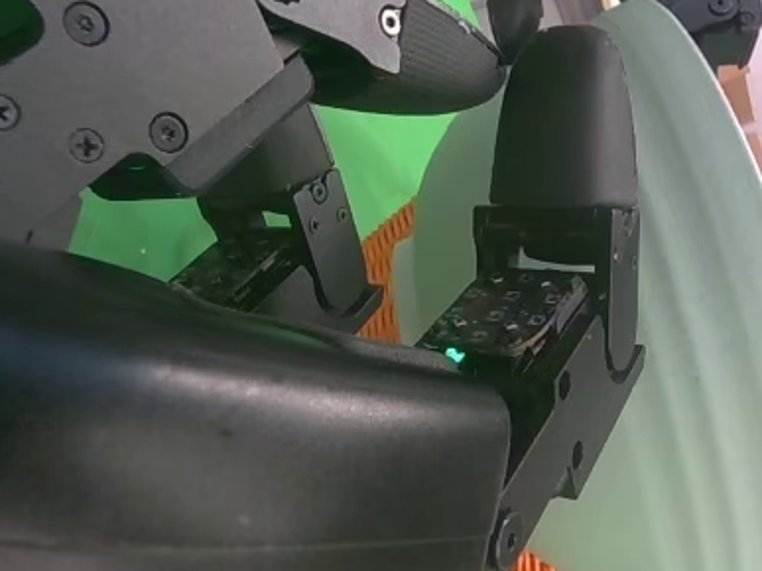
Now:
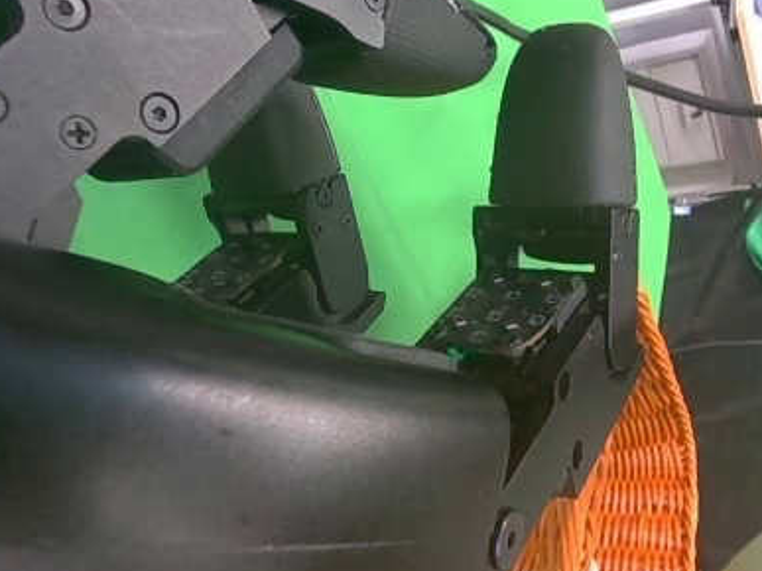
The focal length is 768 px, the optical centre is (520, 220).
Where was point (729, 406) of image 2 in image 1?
hidden
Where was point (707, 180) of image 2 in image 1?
hidden
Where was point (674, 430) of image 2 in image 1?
hidden
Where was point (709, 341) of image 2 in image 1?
hidden
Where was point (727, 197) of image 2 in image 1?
hidden
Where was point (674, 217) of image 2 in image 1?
hidden
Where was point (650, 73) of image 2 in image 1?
hidden
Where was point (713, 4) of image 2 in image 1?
out of view
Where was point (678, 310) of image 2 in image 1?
hidden
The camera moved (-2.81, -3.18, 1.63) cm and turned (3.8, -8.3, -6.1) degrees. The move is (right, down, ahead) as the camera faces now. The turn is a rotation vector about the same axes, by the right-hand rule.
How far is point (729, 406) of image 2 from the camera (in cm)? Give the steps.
In image 1: hidden, so can't triangulate
Estimated depth: about 106.8 cm
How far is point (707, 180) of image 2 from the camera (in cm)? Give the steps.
In image 1: hidden, so can't triangulate
Estimated depth: about 237.8 cm
